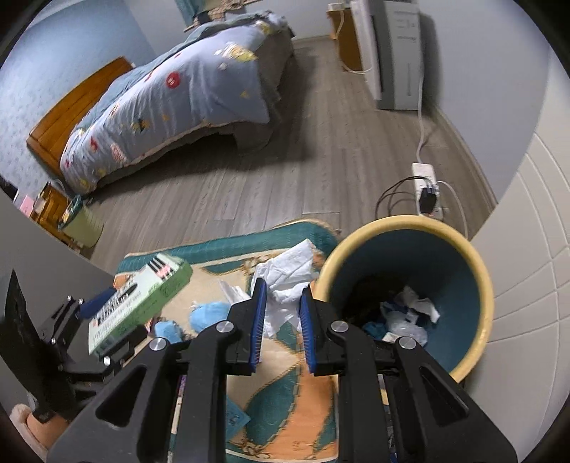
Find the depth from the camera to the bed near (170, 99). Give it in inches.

27.7

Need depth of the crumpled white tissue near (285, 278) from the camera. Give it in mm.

140

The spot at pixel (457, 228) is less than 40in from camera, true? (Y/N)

Y

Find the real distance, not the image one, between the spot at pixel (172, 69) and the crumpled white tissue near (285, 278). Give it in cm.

95.3

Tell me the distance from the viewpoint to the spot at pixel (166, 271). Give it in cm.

17.8

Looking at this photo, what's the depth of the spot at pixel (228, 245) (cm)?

36.9

